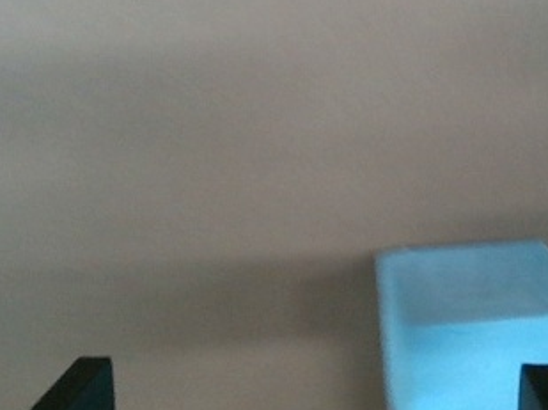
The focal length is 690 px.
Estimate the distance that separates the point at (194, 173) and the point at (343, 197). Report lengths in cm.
It's about 5.3 cm.

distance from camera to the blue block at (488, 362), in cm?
Estimated at 19.2 cm.

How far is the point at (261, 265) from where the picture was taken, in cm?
Around 25.3 cm.

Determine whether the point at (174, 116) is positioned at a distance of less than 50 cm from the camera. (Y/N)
Y

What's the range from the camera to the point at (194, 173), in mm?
The camera is 245 mm from the point at (194, 173).

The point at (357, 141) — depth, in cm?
Its depth is about 23.5 cm.

